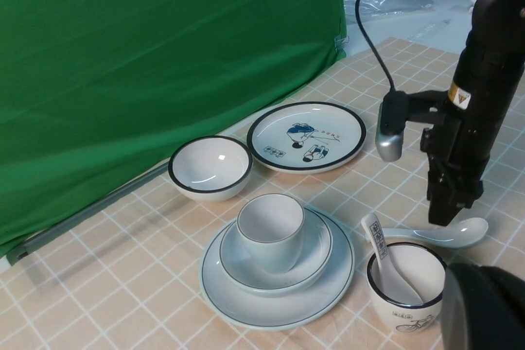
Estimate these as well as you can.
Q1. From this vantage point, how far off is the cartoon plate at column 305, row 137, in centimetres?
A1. 71.3 cm

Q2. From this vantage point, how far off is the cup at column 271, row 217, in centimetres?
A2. 49.3 cm

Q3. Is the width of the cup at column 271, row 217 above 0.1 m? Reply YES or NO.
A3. NO

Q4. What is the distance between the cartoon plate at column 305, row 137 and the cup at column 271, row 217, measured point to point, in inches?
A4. 9.8 in

